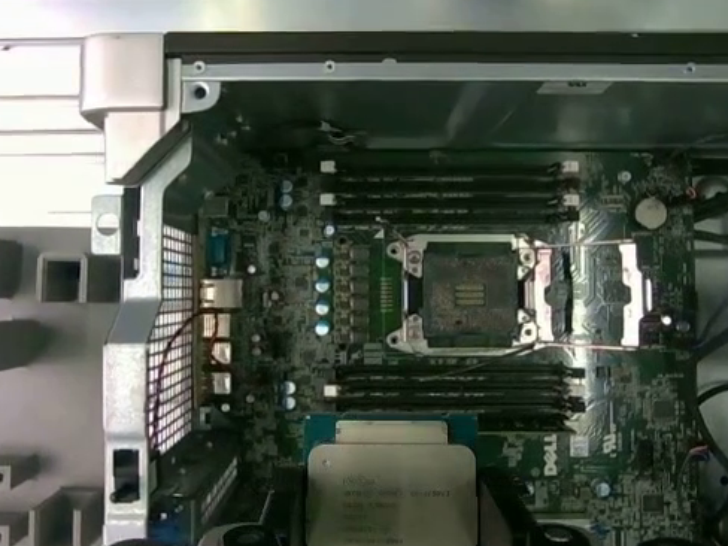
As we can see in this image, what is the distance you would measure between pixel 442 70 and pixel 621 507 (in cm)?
29.6

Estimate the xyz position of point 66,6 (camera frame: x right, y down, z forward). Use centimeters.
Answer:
(-20.3, -18.2, 39.4)

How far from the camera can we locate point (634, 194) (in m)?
0.375

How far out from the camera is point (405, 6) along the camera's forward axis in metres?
0.398

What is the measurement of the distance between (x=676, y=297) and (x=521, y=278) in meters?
0.100

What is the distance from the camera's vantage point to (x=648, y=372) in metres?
0.372

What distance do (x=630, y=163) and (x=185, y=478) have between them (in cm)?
31.9

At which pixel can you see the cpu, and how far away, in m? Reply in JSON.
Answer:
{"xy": [391, 518], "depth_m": 0.151}

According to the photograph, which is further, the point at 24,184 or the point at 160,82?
the point at 24,184

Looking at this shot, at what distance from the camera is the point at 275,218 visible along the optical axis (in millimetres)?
373

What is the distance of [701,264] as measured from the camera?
1.271 ft

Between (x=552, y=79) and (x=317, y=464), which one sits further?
(x=552, y=79)

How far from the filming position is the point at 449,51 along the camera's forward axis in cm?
22.5

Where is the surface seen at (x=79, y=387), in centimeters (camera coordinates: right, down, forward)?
(-18.5, 7.4, 38.1)

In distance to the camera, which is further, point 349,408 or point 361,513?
point 349,408

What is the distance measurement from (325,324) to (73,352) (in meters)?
0.168

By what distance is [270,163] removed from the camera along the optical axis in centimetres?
37.3

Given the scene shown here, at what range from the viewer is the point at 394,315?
14.58 inches
